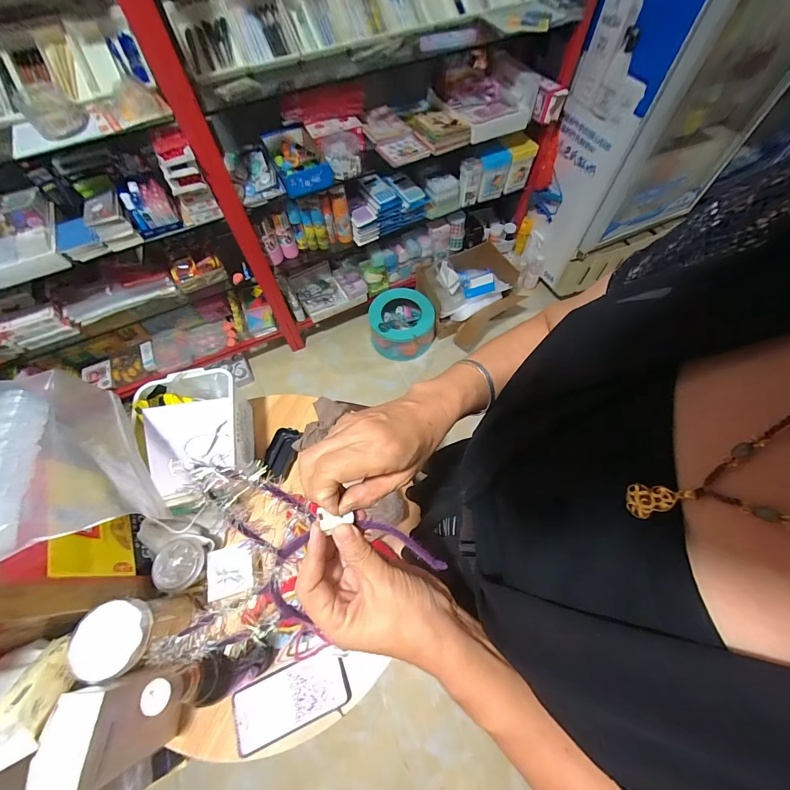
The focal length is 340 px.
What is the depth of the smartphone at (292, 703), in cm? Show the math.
Edge pixels: (235, 728), (345, 670)
True size parallel to the image plane ~ 18.5 cm
Size in the image = sqrt((345 - 235)**2 + (728 - 670)**2) = 124 px
Depth = focal length * true size / size in the image = 340 * 18.5 / 124 = 50.7 cm
